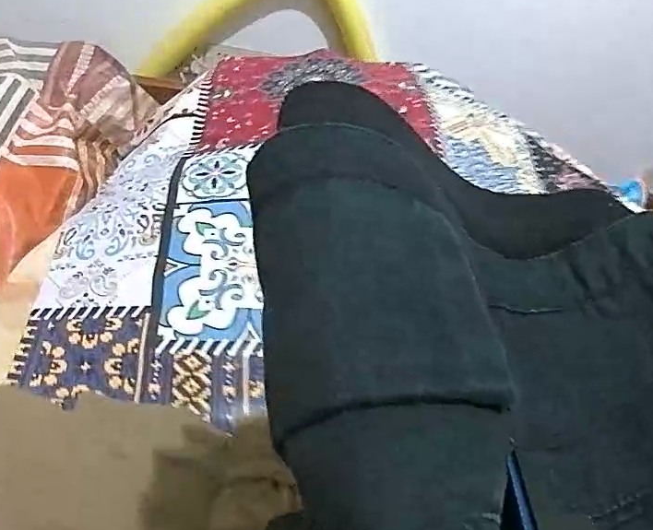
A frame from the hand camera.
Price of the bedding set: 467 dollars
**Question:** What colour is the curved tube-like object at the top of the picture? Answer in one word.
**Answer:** Yellow

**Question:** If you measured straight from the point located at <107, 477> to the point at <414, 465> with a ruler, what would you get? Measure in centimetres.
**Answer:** ~22.5 centimeters

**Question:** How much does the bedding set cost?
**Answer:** 467 dollars

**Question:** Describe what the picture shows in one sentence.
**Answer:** Dark folded clothing lies in front of a colourful patchwork-patterned fabric, with a striped cloth to the left, a brown surface below and a curved yellow object behind.

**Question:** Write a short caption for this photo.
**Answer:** Dark garment and patterned fabric

